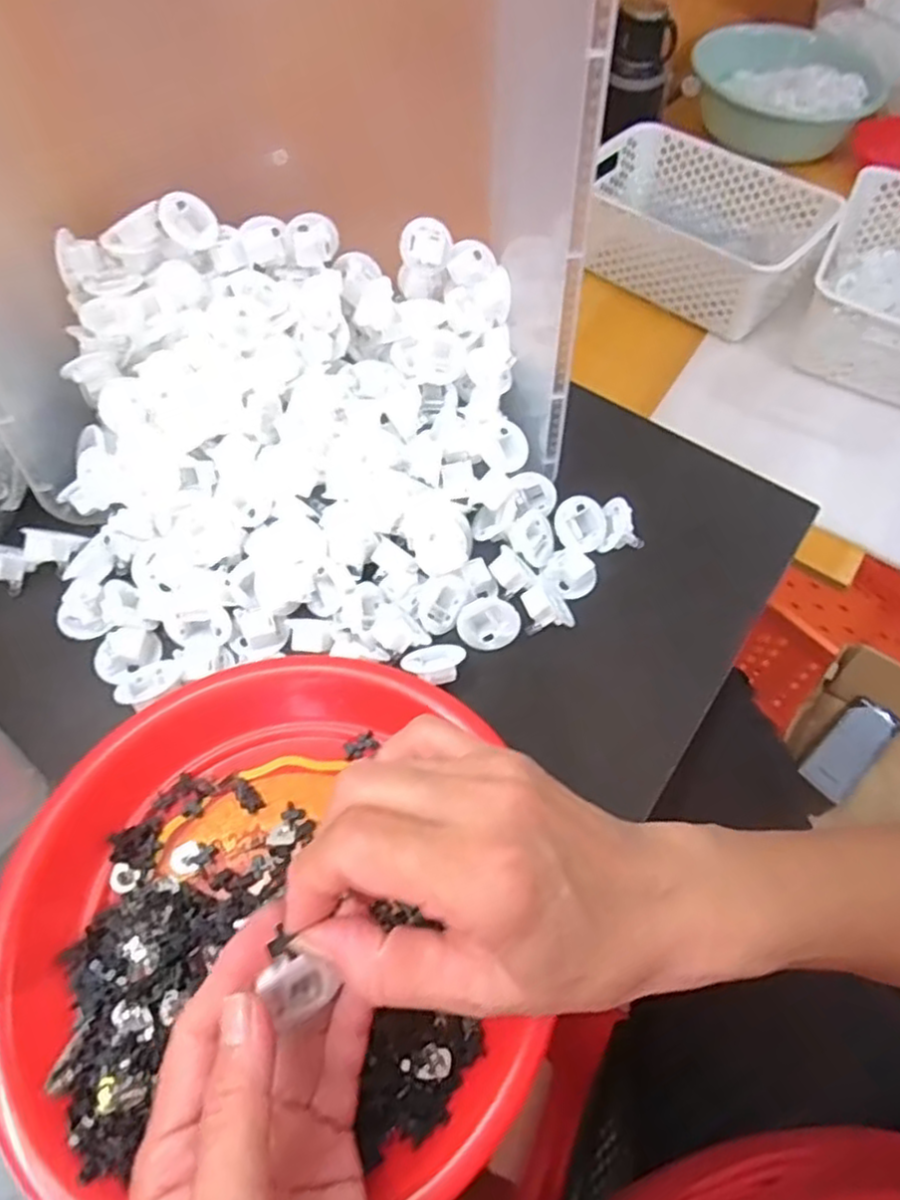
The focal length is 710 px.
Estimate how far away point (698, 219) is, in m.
0.881
